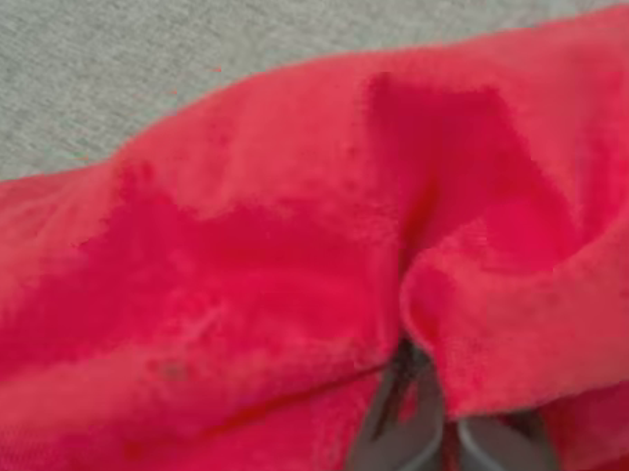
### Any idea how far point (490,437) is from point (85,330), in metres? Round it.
They're about 0.07 m apart.

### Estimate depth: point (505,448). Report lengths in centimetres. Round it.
Close to 7 cm.

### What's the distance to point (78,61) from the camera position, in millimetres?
179 mm from the camera.

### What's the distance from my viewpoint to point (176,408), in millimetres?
Estimated at 107 mm.

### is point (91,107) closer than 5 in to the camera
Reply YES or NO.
NO

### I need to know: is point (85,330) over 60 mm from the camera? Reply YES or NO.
YES

